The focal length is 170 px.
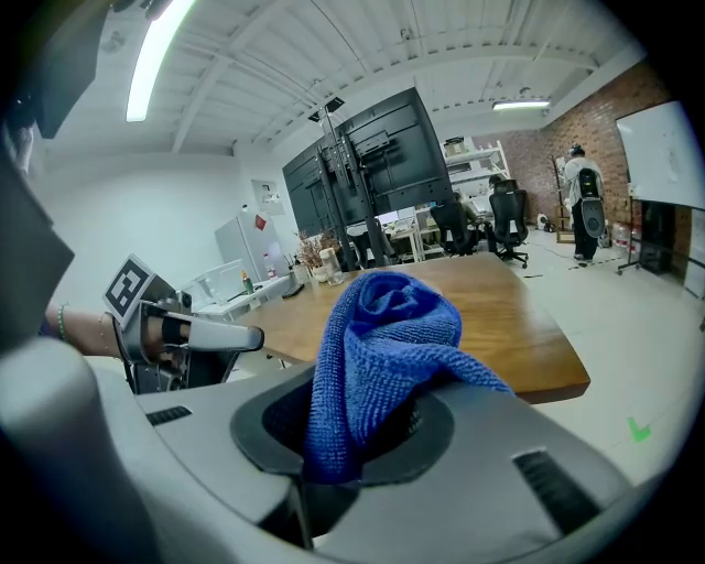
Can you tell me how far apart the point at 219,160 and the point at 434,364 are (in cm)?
303.1

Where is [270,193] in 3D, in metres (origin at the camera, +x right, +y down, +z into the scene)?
(-1.256, -1.377, 2.366)

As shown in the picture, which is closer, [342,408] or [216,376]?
[342,408]

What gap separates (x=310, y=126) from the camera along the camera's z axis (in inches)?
82.97

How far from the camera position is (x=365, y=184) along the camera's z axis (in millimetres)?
875

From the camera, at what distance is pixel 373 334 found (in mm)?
93

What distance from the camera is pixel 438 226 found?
84.79 inches

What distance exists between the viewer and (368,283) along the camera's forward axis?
108mm

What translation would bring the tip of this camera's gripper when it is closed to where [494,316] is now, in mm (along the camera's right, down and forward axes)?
(270, 16, 134)

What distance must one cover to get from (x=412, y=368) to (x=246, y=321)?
72.6 centimetres

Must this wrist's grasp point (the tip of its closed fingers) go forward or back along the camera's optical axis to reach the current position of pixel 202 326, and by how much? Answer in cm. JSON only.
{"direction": "forward", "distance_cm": 2.1}

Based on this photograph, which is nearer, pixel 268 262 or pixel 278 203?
pixel 268 262

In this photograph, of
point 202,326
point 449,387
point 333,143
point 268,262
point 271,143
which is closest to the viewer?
point 449,387

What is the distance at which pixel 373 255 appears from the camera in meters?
0.959

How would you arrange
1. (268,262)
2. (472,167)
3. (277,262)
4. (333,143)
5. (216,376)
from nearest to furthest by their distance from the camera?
1. (216,376)
2. (333,143)
3. (268,262)
4. (277,262)
5. (472,167)

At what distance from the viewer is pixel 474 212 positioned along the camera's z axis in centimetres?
196.1

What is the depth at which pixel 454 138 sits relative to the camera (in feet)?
7.381

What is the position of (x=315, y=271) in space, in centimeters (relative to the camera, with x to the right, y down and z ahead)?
(-16.8, -3.7, 83.9)

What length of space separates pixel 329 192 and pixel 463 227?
1.869 m

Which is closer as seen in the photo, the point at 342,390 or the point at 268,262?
the point at 342,390

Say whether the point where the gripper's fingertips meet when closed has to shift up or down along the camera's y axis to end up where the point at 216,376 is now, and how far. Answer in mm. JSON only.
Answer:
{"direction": "down", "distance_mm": 63}

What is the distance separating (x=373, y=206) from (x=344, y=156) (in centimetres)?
34.9

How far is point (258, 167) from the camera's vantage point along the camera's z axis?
7.127 feet

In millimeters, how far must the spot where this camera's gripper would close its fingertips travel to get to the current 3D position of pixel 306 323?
377

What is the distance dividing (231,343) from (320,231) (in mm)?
1199

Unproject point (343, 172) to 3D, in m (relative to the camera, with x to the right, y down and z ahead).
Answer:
(-0.032, -0.641, 0.901)

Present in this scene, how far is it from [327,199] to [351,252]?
372 millimetres
